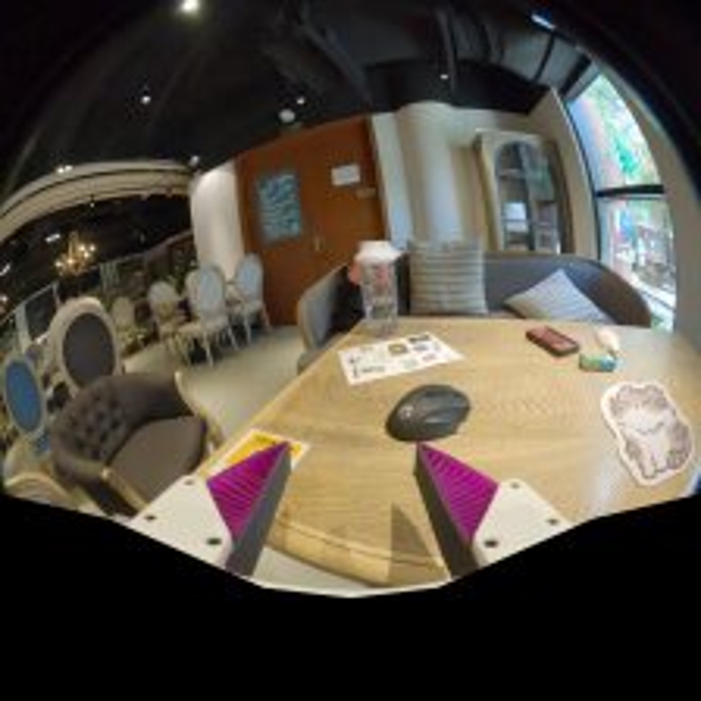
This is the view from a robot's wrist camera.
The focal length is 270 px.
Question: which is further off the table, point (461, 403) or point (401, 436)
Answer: point (461, 403)

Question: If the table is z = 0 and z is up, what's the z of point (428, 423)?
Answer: roughly 20 millimeters

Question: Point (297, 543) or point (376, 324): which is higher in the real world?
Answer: point (376, 324)

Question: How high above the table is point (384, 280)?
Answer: roughly 138 millimeters

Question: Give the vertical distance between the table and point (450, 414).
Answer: roughly 20 millimeters

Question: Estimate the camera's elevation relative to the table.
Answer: roughly 230 millimeters

